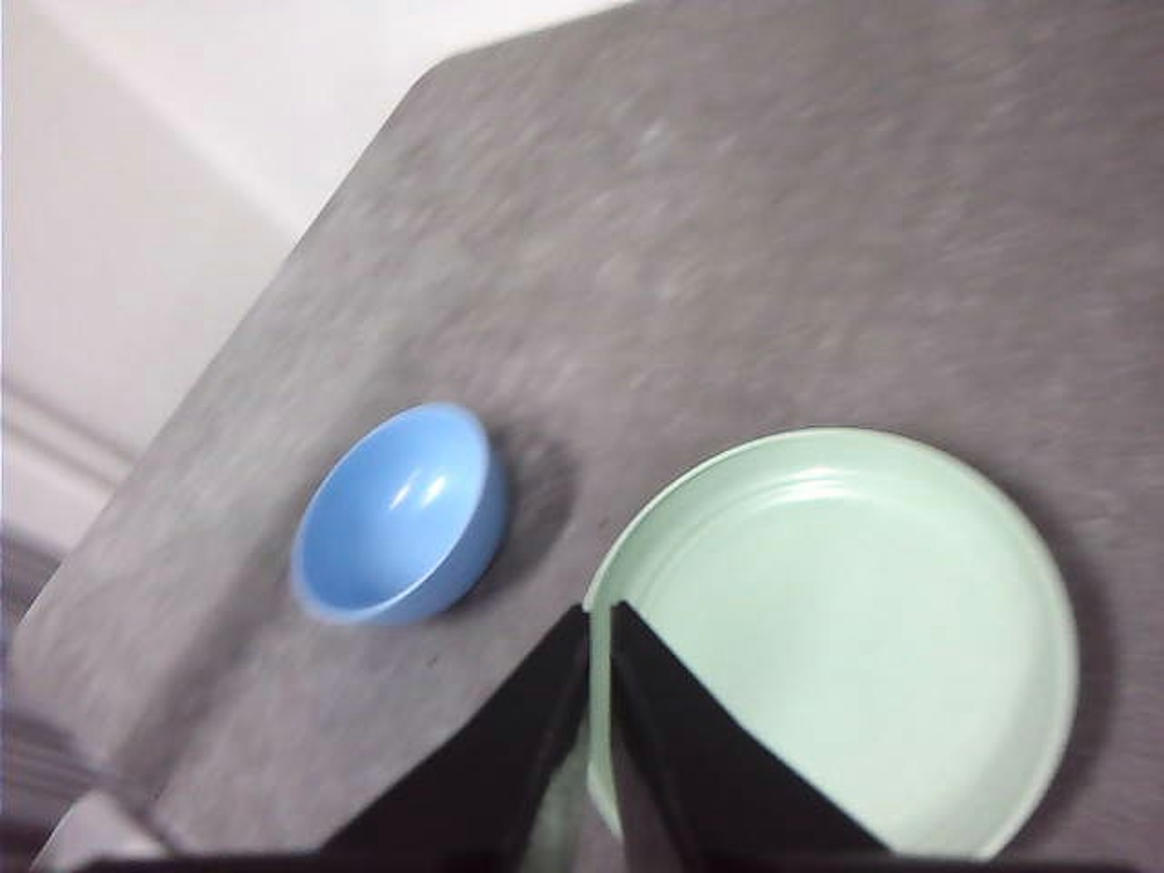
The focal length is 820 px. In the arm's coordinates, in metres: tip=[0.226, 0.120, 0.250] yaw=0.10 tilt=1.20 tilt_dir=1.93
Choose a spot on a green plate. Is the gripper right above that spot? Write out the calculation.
Green plate: at (862, 599)
Spot straight below the gripper: below the picture
Gap right in the picture ≈ -0.007 m
Gap up in the picture ≈ 0.123 m
Picture right, in the arm's axes = (cos(yaw), sin(yaw)) = (cos(0.10), sin(0.10)) = (0.995, 0.100)
Picture up, in the arm's axes = (-sin(yaw), cos(yaw)) = (-0.100, 0.995)
Move = gap right * picture right + gap up * picture up = -0.007 * (0.995, 0.100) + 0.123 * (-0.100, 0.995) = (-0.019, 0.122) m
Target = tip + move = (0.226, 0.120) + (-0.019, 0.122) = (0.207, 0.242) m
Length of the move = sqrt((-0.019)^2 + 0.122^2) = 0.123 m
Lined up (within 0.02 m)? 0.123 >= 0.02, so no
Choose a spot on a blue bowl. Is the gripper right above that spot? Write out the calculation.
Blue bowl: at (402, 526)
Spot straight below the gripper: below the picture
Gap right in the picture ≈ -0.263 m
Gap up in the picture ≈ 0.243 m
Picture right, in the arm's axes = (cos(yaw), sin(yaw)) = (cos(0.10), sin(0.10)) = (0.995, 0.100)
Picture up, in the arm's axes = (-sin(yaw), cos(yaw)) = (-0.100, 0.995)
Move = gap right * picture right + gap up * picture up = -0.263 * (0.995, 0.100) + 0.243 * (-0.100, 0.995) = (-0.286, 0.215) m
Target = tip + move = (0.226, 0.120) + (-0.286, 0.215) = (-0.060, 0.335) m
Length of the move = sqrt((-0.286)^2 + 0.215^2) = 0.358 m
Lined up (within 0.02 m)? 0.358 >= 0.02, so no
